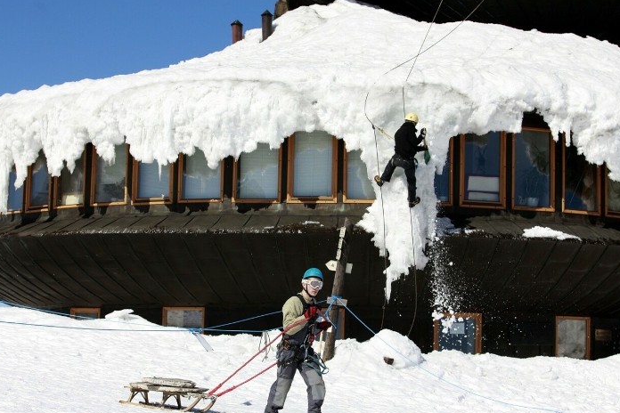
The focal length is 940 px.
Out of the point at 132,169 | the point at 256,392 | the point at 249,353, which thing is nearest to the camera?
the point at 256,392

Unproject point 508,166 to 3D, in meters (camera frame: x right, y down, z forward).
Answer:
(3.61, -0.72, 17.31)

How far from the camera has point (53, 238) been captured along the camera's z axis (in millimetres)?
17597

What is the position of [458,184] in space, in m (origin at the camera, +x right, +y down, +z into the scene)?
(2.67, -0.39, 17.09)

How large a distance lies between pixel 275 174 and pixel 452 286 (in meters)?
3.76

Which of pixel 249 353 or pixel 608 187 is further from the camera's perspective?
pixel 608 187

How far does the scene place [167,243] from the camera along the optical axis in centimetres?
1680

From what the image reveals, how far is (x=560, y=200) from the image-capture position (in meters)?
17.4

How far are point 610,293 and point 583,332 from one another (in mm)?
1028

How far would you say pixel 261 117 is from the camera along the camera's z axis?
16.5m

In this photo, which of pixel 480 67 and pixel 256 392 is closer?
pixel 256 392

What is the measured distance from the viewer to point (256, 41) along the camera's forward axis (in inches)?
908

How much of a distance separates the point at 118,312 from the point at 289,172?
12.9 ft

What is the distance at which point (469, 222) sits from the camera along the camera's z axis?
55.0ft

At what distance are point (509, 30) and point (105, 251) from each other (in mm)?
9634

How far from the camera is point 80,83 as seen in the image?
18.7 meters

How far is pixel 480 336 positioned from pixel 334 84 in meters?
5.39

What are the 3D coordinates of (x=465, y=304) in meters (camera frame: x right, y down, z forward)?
(2.83, 1.79, 17.25)

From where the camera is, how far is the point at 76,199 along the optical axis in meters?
18.6

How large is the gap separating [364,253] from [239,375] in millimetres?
3907

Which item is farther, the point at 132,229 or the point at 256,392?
the point at 132,229

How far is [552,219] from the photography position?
681 inches

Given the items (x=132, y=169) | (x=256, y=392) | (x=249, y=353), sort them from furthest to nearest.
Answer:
(x=132, y=169)
(x=249, y=353)
(x=256, y=392)
